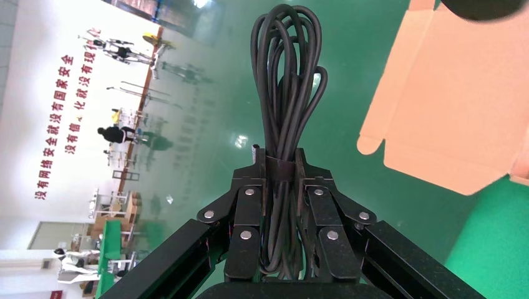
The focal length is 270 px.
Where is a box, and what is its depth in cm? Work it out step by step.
Pixel: (448, 112)
Edges: (440, 185), (457, 17)
Size in pixels = sqrt((457 - 440)^2 + (185 - 17)^2) = 169 px
Real size: about 27.3 cm
Depth = focal length * real size / size in pixels = 270 * 27.3 / 169 = 43.6 cm
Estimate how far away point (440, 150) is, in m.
0.430
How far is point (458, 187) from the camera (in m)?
0.407
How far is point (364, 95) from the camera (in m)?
0.578
